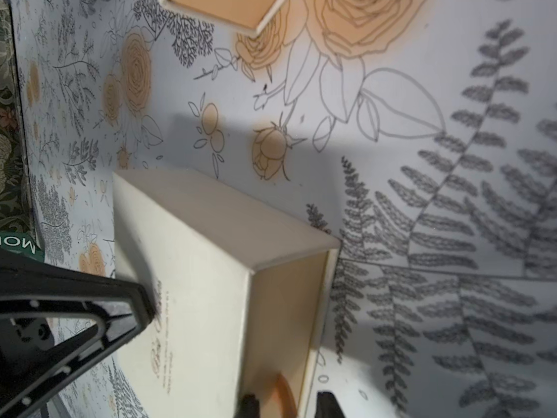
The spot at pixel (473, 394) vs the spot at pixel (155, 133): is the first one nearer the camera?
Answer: yes
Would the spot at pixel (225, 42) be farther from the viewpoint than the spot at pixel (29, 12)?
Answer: no
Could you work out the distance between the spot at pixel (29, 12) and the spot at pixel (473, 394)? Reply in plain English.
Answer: Somewhere around 17.8 inches.
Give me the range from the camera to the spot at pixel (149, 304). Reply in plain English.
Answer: 4.9 inches.
